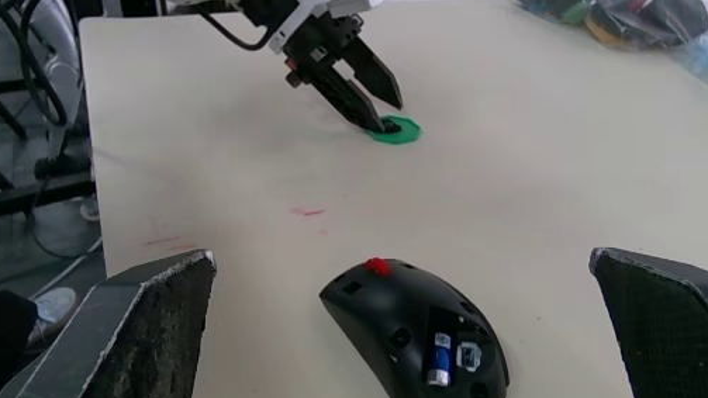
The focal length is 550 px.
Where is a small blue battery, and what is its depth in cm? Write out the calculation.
Location: (439, 356)
Endpoints: (437, 386), (441, 334)
Apparent size = sqrt((441 - 437)^2 + (386 - 334)^2) = 52 px
True size: about 2.4 cm
Distance from the camera = focal length * true size / apparent size = 550 * 2.4 / 52 = 25.4 cm
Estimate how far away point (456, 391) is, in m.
0.238
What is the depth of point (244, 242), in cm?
34.4
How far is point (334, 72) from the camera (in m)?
0.451
